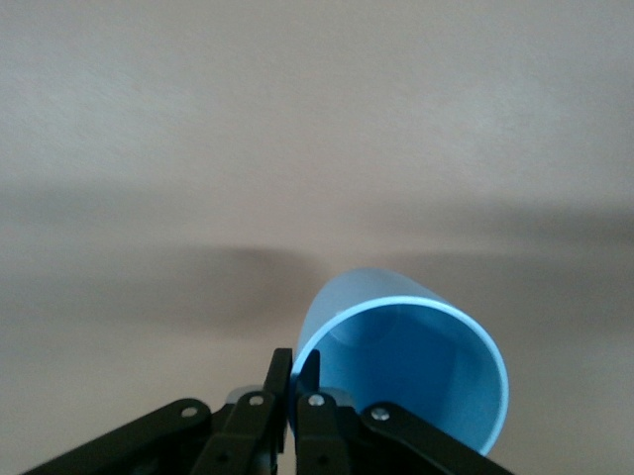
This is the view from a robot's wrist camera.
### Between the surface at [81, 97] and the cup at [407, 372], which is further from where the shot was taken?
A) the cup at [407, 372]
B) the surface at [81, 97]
B

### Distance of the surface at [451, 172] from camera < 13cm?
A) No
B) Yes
A

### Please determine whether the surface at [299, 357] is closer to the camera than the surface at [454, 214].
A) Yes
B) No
A

